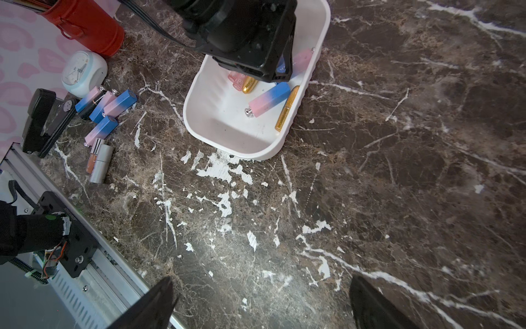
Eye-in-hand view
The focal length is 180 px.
Q1. If a robot told to pick up whichever of the blue-pink lipstick @ [269, 99] or the orange gloss @ [91, 163] is on the right grabbed the wrong one, which did it grab?
A1. the orange gloss

Q2. Hit the orange gloss @ [91, 163] from its left side, as seen in the image: would it move toward the picture's middle?
A2. yes

